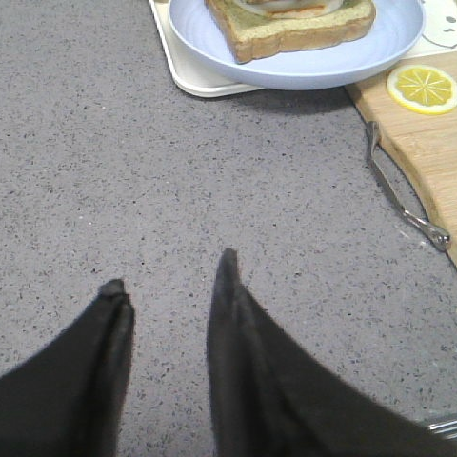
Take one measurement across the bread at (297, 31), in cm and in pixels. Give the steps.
Physical span ≈ 12.9 cm
Edges: (222, 31), (368, 31)
Apparent span = 368 - 222 = 146 px
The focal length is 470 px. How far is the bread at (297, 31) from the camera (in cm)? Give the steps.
Distance = focal length × physical span / apparent span = 470 × 12.9 / 146 = 41.5 cm
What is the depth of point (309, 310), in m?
0.296
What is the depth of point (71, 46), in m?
0.464
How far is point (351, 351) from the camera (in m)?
0.281
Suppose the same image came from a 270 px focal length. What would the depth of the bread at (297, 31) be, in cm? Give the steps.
Distance = focal length × physical span / apparent span = 270 × 12.9 / 146 = 23.9 cm
